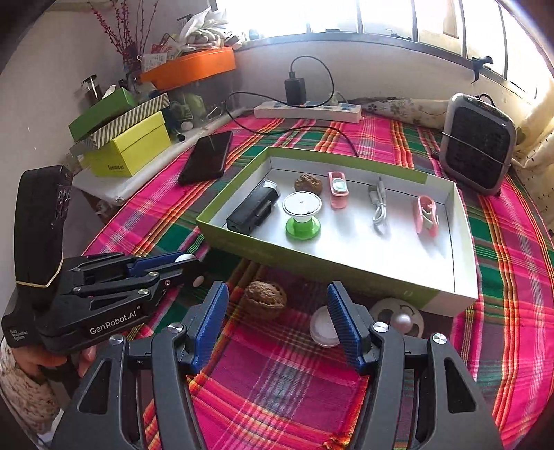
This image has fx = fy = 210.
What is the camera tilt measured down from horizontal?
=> 45°.
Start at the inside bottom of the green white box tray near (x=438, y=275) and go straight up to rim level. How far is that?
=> 3.5 centimeters.
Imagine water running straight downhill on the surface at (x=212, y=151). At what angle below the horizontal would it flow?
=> 3°.
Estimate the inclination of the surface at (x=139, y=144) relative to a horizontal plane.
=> 87°.
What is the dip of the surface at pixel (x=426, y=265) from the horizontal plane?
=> 1°.
